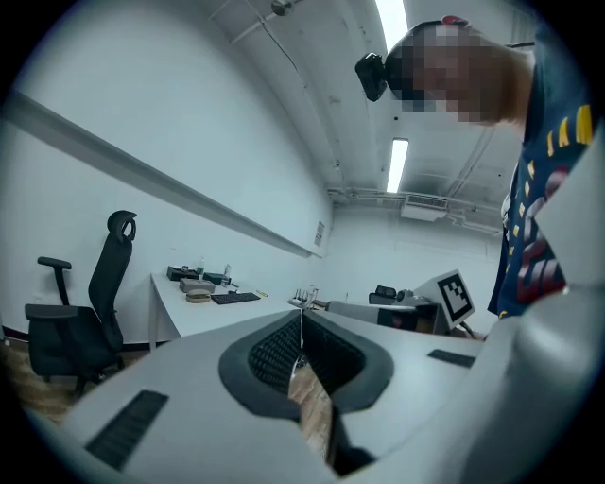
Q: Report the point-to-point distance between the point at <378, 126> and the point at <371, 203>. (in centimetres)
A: 217
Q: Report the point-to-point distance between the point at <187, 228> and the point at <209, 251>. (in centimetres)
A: 32
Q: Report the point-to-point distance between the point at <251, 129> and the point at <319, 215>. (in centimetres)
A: 221
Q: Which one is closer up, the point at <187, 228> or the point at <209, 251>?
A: point at <187, 228>
